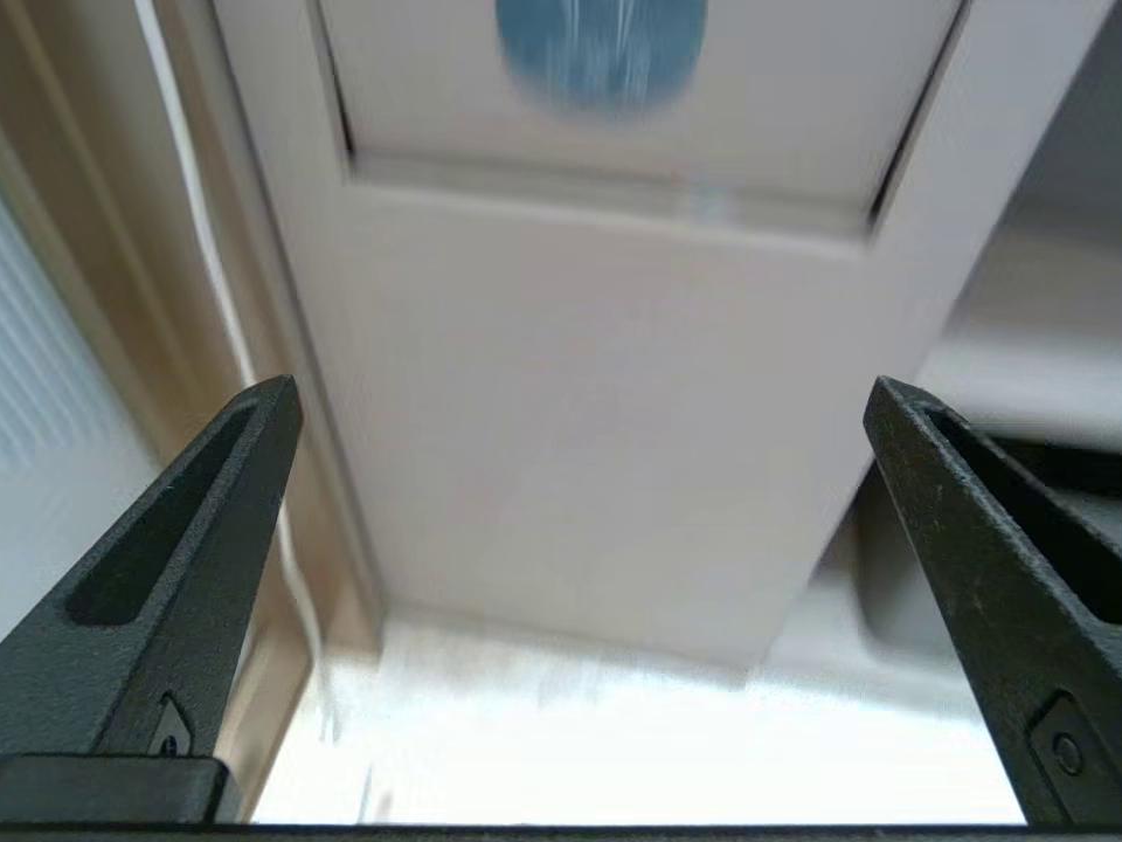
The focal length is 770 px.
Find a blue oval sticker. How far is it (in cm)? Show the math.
Position in the image: (601, 53)
Edge pixels: (505, 59), (697, 59)
Apparent span = 697 - 505 = 192 px
Physical span ≈ 9.4 cm
Depth = focal length × physical span / apparent span = 770 × 9.4 / 192 = 37.7 cm
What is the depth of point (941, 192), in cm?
38.1
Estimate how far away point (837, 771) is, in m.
0.752
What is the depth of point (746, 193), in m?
0.414
